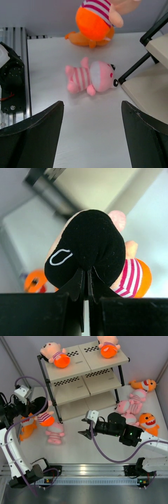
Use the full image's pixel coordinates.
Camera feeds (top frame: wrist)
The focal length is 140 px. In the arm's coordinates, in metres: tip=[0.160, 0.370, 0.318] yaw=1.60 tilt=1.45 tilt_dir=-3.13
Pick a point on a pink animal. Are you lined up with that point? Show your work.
Pink animal: pixel (90, 75)
Spot straight below the gripper: (75, 147)
Error right in the picture ~ 0.028 m
Error up in the picture ~ 0.215 m
Picture right, in the arm's axes = (cos(yaw), sin(yaw)) = (cos(1.60), sin(1.60)) = (-0.029, 1.000)
Picture up, in the arm's axes = (-sin(yaw), cos(yaw)) = (-1.000, -0.029)
Move = error right * picture right + error up * picture up = 0.028 * (-0.029, 1.000) + 0.215 * (-1.000, -0.029) = (-0.216, 0.022) m
New position = tip + move = (0.160, 0.370) + (-0.216, 0.022) = (-0.056, 0.392) m
Distance to move = sqrt((-0.216)**2 + 0.022**2) = 0.217 m
Lined up (within 0.02 m)? 0.217 >= 0.02, so no
